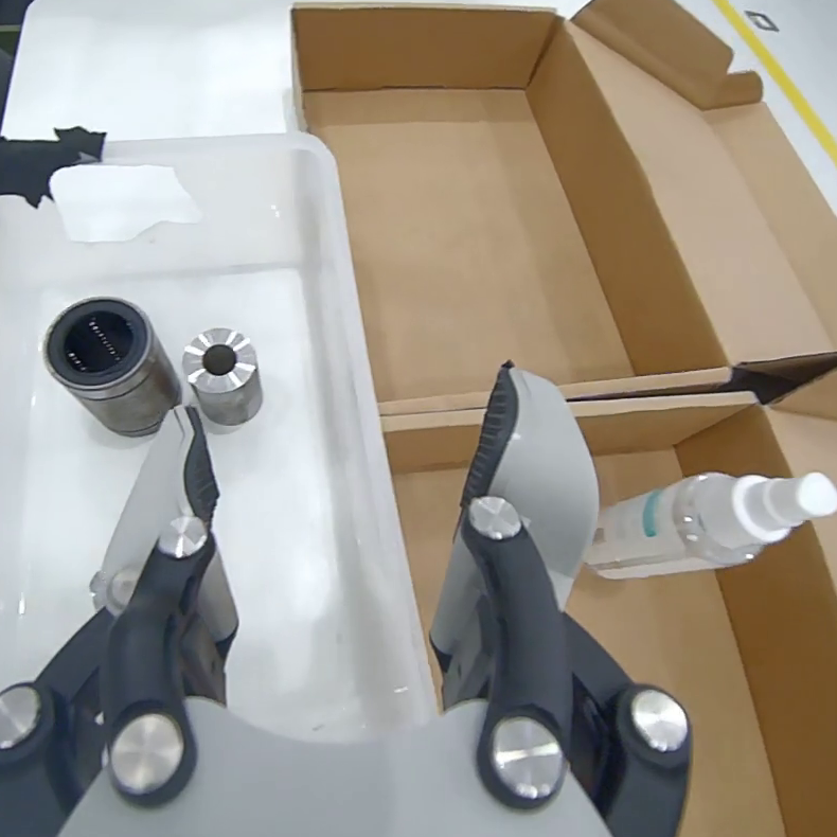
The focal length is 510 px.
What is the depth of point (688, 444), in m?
0.31
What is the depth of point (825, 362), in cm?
24.9
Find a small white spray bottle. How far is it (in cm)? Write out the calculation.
Pixel: (704, 521)
Edge pixels: (706, 474), (717, 567)
Span in the image = sqrt((717 - 706)**2 + (567 - 474)**2) = 94 px
Physical span ~ 3.9 cm
Depth = focal length * physical span / span in the image = 510 * 3.9 / 94 = 21.2 cm
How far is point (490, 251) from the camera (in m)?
0.37
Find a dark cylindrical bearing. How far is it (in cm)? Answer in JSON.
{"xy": [102, 351], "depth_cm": 27.6}
